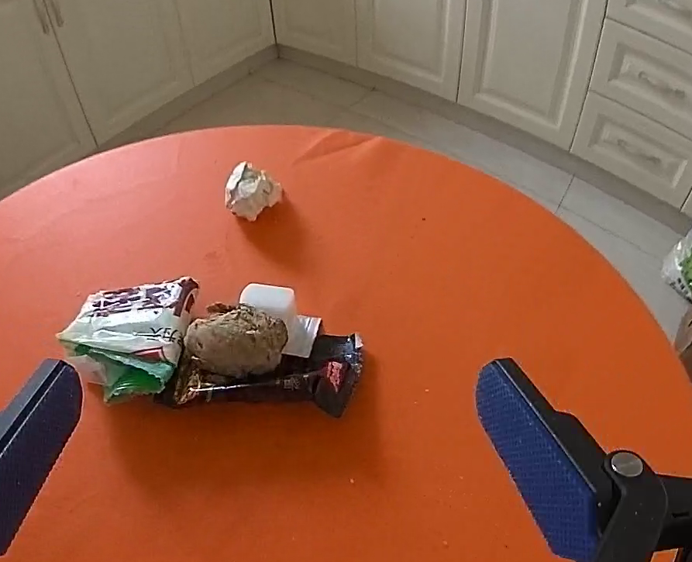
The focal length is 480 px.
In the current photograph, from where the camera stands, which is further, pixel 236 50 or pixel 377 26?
pixel 236 50

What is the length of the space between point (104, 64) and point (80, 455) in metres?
1.39

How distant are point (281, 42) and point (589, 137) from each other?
121.7cm

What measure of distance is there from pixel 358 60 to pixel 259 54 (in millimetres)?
417

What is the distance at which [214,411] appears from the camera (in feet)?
0.72

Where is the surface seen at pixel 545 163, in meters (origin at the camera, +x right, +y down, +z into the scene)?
(0.649, -0.355, 1.411)

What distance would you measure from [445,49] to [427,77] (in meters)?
0.14

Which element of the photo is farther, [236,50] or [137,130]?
[236,50]

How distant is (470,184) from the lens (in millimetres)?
317

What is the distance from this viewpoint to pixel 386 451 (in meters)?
0.21

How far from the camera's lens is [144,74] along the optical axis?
4.415ft

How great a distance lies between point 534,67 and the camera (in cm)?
120.0

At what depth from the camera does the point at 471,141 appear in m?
1.48

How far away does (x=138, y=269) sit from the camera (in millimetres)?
272

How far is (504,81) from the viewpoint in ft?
4.25

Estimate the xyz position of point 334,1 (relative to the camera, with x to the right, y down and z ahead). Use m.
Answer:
(-0.014, -0.951, 1.442)

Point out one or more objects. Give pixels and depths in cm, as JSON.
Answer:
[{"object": "dark wrapper", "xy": [287, 382], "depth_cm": 21.2}, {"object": "green-and-white wrapper", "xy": [126, 328], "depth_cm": 21.1}, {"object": "crumpled white paper ball", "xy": [252, 190], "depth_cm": 27.8}, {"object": "small white block", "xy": [266, 301], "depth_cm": 22.4}]
